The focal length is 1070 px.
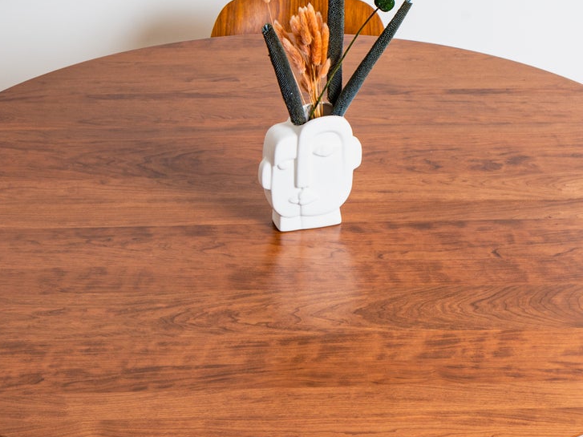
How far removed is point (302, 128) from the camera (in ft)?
4.97

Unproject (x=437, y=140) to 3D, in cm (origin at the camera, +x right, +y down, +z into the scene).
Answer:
(25, -13, 184)

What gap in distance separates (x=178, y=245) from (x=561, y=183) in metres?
0.62

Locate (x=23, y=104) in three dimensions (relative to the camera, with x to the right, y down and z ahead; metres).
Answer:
(-0.49, -0.21, 1.97)

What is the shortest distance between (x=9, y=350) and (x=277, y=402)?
35 cm

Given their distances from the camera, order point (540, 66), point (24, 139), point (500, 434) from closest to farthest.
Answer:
1. point (500, 434)
2. point (24, 139)
3. point (540, 66)

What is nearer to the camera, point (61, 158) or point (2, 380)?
point (2, 380)

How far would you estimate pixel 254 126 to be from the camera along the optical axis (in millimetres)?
1889

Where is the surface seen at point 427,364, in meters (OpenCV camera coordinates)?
(0.17, 0.18, 1.32)

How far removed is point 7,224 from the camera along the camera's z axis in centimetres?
160

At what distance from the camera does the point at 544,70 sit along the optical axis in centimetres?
218

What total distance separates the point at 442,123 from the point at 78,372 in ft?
2.84

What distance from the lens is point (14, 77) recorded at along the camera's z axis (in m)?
2.83

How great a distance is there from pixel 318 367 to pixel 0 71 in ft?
5.90

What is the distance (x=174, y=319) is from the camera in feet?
4.60

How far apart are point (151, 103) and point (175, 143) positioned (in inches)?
6.8

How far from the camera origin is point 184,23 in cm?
278

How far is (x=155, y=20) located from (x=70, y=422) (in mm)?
1706

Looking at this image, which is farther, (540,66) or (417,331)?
(540,66)

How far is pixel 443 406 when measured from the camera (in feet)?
4.11

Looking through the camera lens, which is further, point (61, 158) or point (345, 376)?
point (61, 158)

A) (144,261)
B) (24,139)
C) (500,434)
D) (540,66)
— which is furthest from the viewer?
(540,66)

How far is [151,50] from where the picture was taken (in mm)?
2198
